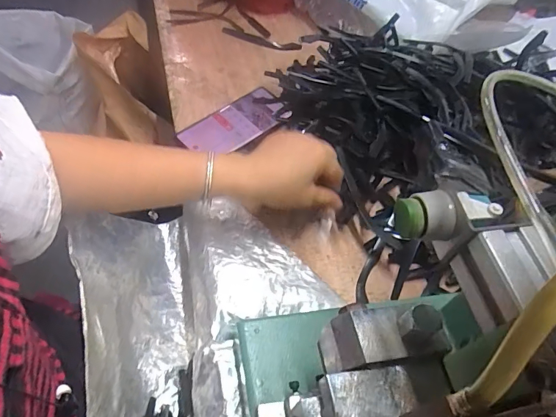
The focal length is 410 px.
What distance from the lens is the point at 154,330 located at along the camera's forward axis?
1.704 ft

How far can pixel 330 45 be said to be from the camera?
64.9 centimetres

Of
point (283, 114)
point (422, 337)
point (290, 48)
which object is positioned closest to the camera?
point (422, 337)

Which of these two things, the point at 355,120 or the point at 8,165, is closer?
the point at 8,165

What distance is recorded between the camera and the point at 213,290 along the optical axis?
443mm

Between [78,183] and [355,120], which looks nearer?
[78,183]

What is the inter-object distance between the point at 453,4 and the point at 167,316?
62.5cm

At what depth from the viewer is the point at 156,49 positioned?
3.686 ft

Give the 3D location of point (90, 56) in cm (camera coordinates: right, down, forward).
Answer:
(-44.0, -35.6, 94.0)

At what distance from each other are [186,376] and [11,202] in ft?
1.030

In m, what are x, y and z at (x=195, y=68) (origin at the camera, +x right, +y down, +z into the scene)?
(-0.137, -0.232, 0.678)

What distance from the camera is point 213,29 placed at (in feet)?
2.445

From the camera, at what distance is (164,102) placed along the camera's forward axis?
1174 millimetres

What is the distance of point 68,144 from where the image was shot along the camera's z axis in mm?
391

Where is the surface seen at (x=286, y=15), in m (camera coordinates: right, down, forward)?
(0.014, -0.369, 0.795)

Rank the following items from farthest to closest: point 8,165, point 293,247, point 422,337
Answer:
point 293,247, point 8,165, point 422,337

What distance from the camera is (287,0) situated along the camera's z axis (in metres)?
0.770

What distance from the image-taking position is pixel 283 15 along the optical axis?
0.796m

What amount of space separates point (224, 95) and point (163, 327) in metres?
0.364

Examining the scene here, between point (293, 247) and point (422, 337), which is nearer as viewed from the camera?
point (422, 337)

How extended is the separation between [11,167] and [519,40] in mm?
762

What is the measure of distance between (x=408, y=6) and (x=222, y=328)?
22.64 inches

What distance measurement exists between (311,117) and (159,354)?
0.372 m
